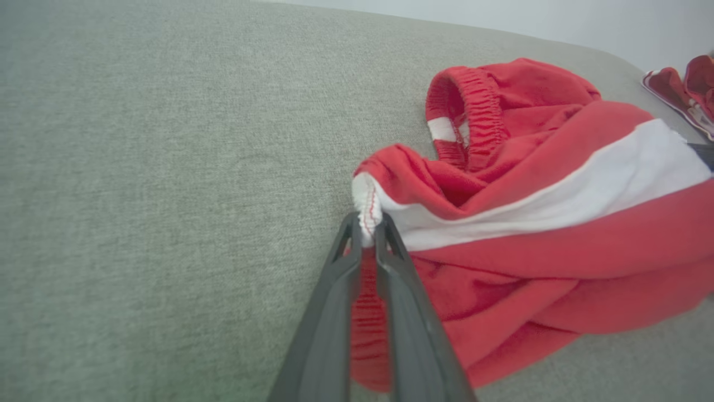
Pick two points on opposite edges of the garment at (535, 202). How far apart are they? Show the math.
Real size ≈ 14.5 cm
Edges: (486, 66), (582, 333)
Size in pixels = sqrt((582 - 486)^2 + (333 - 66)^2) = 284 px
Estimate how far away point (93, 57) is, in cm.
15.2
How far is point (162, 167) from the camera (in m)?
0.118
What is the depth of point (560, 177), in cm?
10.4
